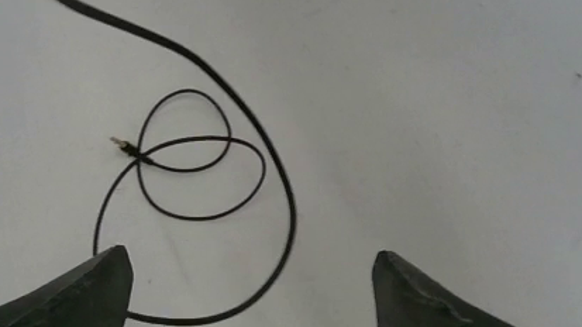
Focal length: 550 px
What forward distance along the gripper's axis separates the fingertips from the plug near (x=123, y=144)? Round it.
7 inches

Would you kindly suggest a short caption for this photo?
Looped black cable on a pale surface

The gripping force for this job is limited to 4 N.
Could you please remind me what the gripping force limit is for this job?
4 N

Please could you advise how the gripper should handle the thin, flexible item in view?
Grip it gently and lift it slowly, so that its loops don't tighten into a knot or kink.

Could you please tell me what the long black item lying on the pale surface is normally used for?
It looks like a cable, which is normally used to carry signals or power between devices.

